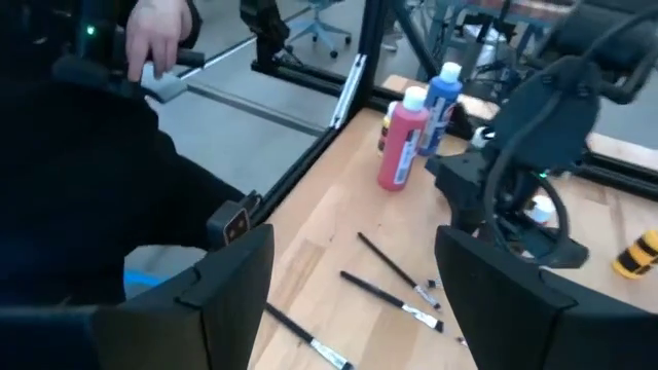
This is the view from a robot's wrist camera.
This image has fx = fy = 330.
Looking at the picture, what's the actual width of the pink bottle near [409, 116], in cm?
About 4.4 cm across.
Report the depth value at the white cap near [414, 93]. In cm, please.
It's 44.3 cm away.
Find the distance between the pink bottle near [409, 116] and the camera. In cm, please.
Around 45.0 cm.
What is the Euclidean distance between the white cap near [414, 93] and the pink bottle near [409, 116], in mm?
It comes to 31 mm.
